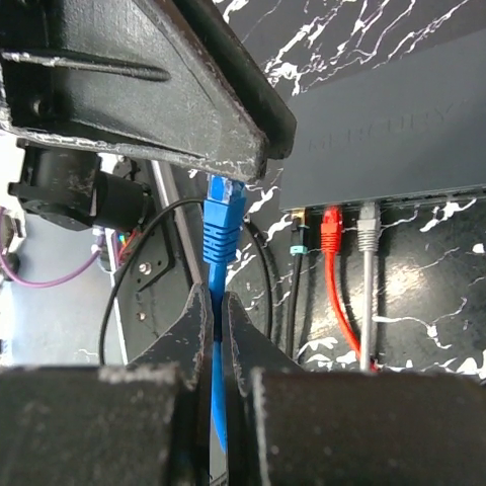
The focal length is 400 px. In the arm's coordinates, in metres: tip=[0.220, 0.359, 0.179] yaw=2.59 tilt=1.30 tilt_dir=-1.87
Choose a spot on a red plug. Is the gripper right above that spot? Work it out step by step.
Red plug: pixel (330, 231)
Where the gripper would land: (386, 335)
Gap right in the image ≈ -0.023 m
Gap up in the image ≈ 0.075 m
Image right, in the arm's axes = (cos(yaw), sin(yaw)) = (cos(2.59), sin(2.59)) = (-0.852, 0.524)
Image up, in the arm's axes = (-sin(yaw), cos(yaw)) = (-0.524, -0.852)
Move = gap right * image right + gap up * image up = -0.023 * (-0.852, 0.524) + 0.075 * (-0.524, -0.852) = (-0.020, -0.076) m
Goal = tip + move = (0.220, 0.359) + (-0.020, -0.076) = (0.200, 0.283) m
Length of the move = sqrt((-0.020)^2 + (-0.076)^2) = 0.079 m
Lined up (within 0.02 m)? 0.079 >= 0.02, so no
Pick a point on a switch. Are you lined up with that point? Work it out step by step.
Switch: pixel (402, 137)
Where the gripper would land: (386, 335)
Gap right in the image ≈ 0.040 m
Gap up in the image ≈ 0.121 m
Image right, in the arm's axes = (cos(yaw), sin(yaw)) = (cos(2.59), sin(2.59)) = (-0.852, 0.524)
Image up, in the arm's axes = (-sin(yaw), cos(yaw)) = (-0.524, -0.852)
Move = gap right * image right + gap up * image up = 0.040 * (-0.852, 0.524) + 0.121 * (-0.524, -0.852) = (-0.097, -0.082) m
Goal = tip + move = (0.220, 0.359) + (-0.097, -0.082) = (0.123, 0.277) m
Length of the move = sqrt((-0.097)^2 + (-0.082)^2) = 0.127 m
Lined up (within 0.02 m)? 0.127 >= 0.02, so no
